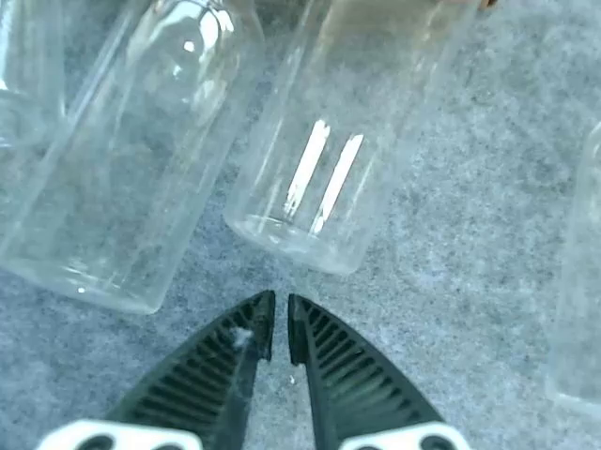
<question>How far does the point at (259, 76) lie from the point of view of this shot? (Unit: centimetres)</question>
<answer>14.5</answer>
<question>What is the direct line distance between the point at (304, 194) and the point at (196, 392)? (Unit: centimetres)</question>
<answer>7.3</answer>
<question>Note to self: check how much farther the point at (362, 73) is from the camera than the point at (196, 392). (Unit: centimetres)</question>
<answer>6.1</answer>
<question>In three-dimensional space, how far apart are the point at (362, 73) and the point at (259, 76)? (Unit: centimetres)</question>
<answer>3.6</answer>
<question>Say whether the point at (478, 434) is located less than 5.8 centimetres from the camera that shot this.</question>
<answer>No.</answer>
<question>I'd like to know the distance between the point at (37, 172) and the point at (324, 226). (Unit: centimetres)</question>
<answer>9.3</answer>
